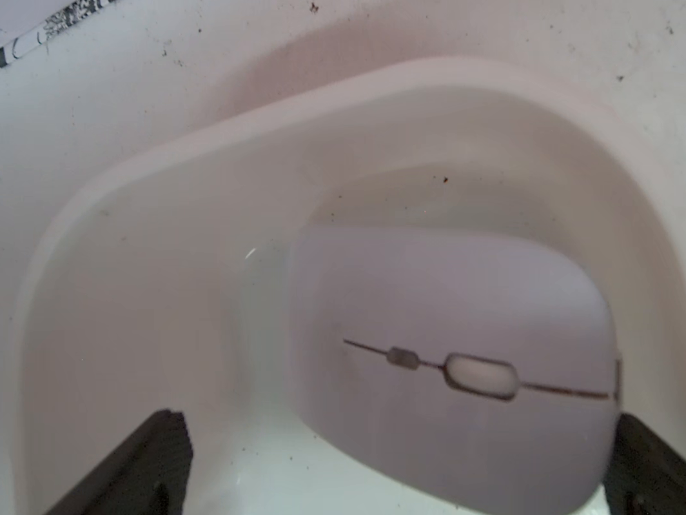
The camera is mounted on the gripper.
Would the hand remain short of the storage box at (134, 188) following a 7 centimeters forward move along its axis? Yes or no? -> No
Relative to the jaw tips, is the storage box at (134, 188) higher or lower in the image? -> Higher
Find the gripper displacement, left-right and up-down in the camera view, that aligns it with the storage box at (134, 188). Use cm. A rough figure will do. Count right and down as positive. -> -7, -4
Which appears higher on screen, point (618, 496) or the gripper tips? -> The gripper tips
